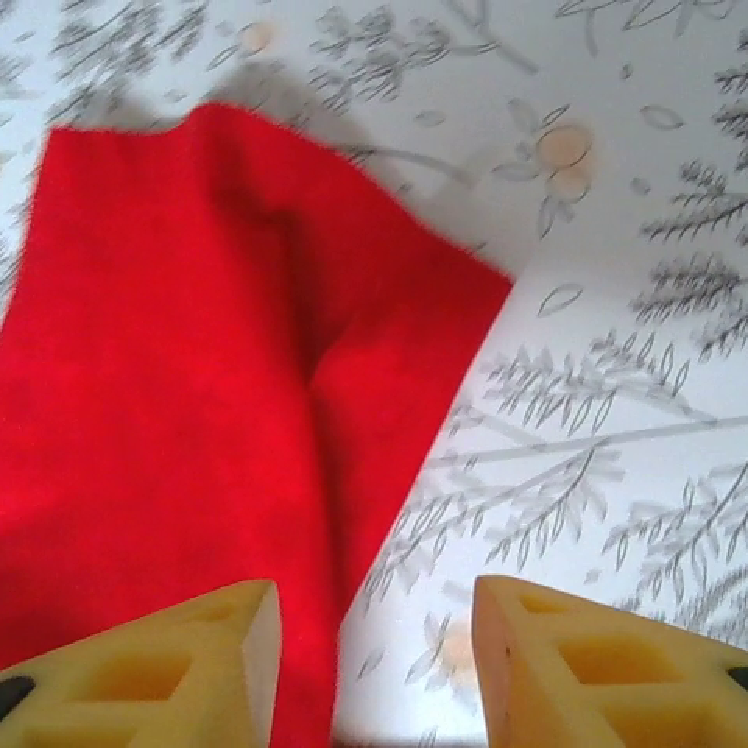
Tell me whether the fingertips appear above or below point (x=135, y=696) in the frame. In the frame, the fingertips are above point (x=135, y=696).
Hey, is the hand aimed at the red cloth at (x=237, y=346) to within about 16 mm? No.
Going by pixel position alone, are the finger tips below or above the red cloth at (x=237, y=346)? The finger tips appear below the red cloth at (x=237, y=346) in the picture.
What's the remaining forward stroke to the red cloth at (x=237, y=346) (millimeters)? 81 mm more.
